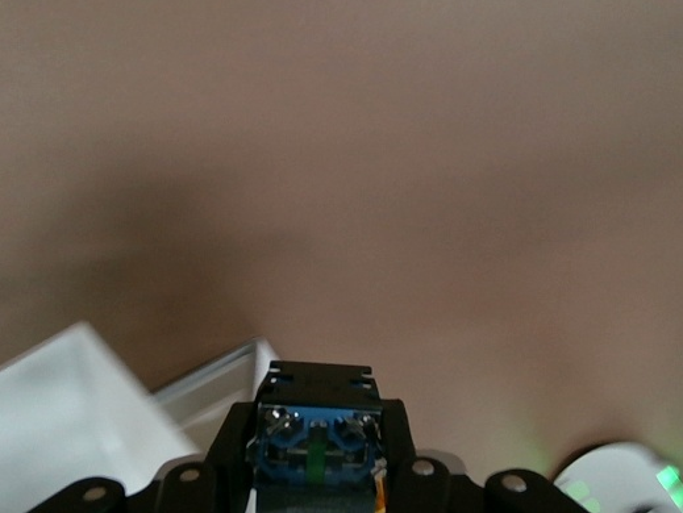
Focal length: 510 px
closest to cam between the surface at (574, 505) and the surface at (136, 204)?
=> The surface at (574, 505)
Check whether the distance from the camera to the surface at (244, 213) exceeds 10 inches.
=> Yep
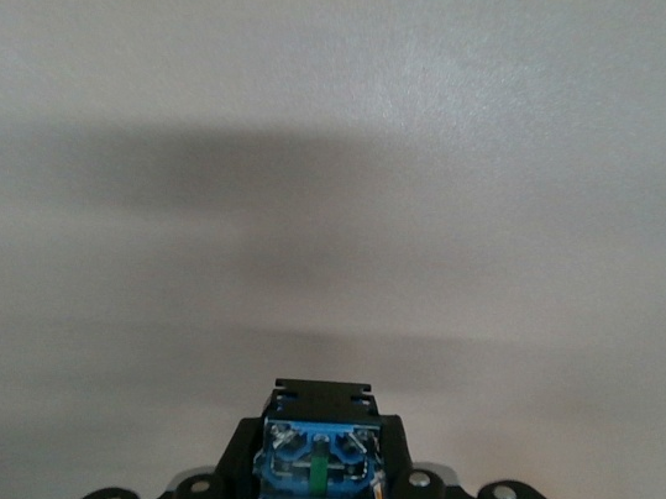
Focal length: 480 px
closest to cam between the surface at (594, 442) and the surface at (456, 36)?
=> The surface at (456, 36)
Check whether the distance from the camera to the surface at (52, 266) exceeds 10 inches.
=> Nope
